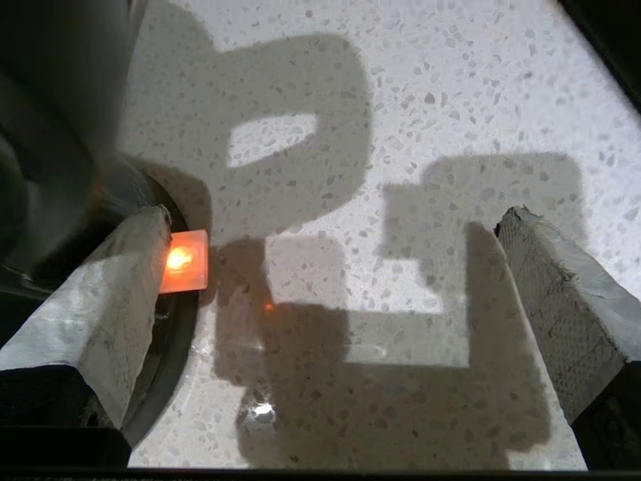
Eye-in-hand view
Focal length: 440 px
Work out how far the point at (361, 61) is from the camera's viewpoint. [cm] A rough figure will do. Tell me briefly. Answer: Roughly 18 centimetres.
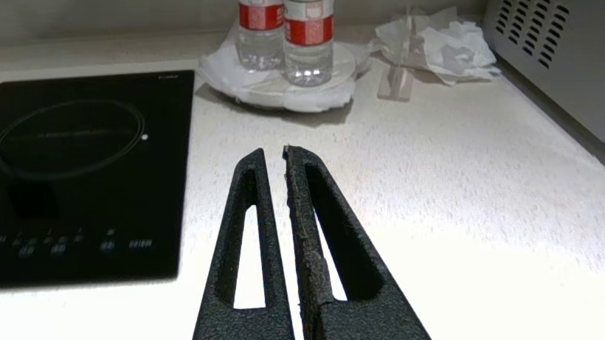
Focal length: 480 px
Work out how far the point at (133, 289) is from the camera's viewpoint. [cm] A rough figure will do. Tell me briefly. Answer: Roughly 40 centimetres.
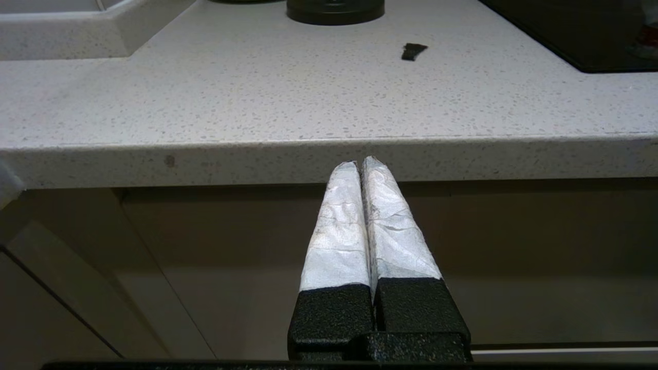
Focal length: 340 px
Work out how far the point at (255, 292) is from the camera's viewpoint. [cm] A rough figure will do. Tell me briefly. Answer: Roughly 39 centimetres.
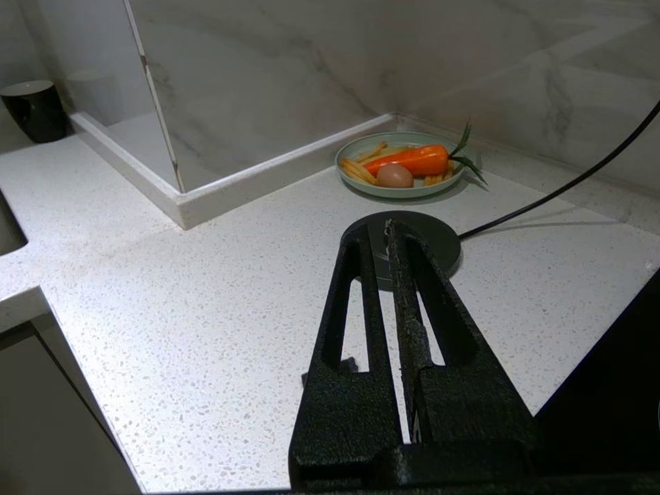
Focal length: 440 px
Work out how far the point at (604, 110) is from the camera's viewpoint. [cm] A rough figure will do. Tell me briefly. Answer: Roughly 54 centimetres.
